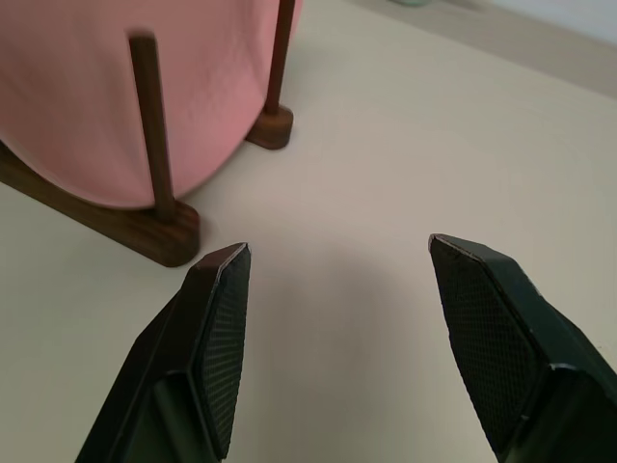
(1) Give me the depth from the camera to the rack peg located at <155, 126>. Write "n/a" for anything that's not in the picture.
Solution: ~12.3 cm.
